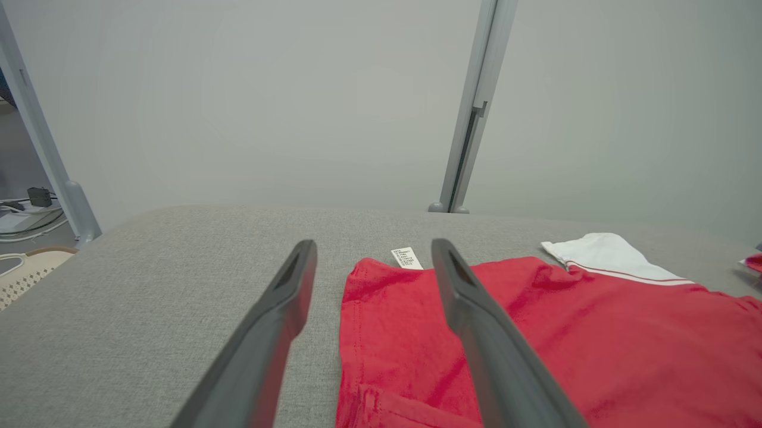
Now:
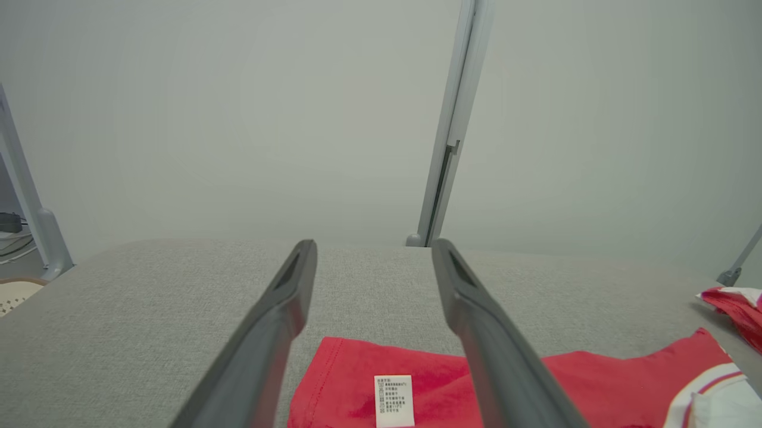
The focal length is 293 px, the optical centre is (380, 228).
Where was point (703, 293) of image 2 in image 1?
[748, 259]
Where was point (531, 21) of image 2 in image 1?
out of view
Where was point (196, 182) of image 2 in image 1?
[216, 151]
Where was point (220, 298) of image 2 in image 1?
[251, 259]
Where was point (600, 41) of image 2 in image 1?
out of view
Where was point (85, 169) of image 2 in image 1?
[107, 139]
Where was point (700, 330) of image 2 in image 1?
[745, 298]
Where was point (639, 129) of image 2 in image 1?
[682, 87]
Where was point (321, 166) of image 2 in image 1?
[341, 131]
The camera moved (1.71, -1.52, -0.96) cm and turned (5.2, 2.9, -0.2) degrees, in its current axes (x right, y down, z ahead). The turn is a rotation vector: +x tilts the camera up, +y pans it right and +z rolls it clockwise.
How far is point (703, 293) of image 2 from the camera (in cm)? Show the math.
Same point in image 1: (748, 259)
Lens distortion: too large to triangulate
Estimated depth ≈ 38.7 cm
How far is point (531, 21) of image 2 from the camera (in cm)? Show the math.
Same point in image 1: out of view, so can't triangulate
Estimated depth ≈ 58.7 cm
